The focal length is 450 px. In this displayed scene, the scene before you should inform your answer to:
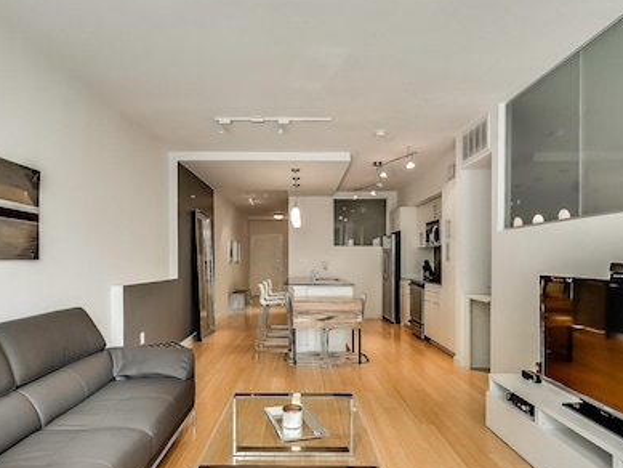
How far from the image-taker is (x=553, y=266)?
3.44m

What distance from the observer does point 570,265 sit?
3.22 m

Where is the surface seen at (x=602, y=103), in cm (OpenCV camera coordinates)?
(189, -84, 304)

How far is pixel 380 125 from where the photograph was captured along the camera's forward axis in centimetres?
507

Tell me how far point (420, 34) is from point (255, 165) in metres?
3.91

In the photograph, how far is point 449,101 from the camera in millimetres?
4352

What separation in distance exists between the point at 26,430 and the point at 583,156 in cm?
377

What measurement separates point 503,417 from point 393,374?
1945mm

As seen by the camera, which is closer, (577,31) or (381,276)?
(577,31)

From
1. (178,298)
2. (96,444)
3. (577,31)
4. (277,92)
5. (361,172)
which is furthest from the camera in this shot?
(361,172)

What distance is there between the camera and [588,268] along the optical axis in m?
3.03

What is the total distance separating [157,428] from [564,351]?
247 centimetres

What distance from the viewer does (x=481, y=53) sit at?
11.0ft

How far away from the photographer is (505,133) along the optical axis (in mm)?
4383

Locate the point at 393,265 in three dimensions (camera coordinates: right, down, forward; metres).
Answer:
(1.63, 0.64, 9.14)

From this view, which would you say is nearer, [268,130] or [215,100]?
[215,100]

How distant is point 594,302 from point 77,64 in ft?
12.6

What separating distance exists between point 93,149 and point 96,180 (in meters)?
0.27

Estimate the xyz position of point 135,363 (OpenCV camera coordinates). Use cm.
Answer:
(-129, 94, 323)

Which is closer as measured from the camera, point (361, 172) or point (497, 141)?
point (497, 141)

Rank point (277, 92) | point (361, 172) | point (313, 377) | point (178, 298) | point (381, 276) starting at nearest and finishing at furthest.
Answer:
1. point (277, 92)
2. point (313, 377)
3. point (178, 298)
4. point (361, 172)
5. point (381, 276)

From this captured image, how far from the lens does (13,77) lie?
2.91 meters

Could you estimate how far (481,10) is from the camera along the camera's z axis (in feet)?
9.16
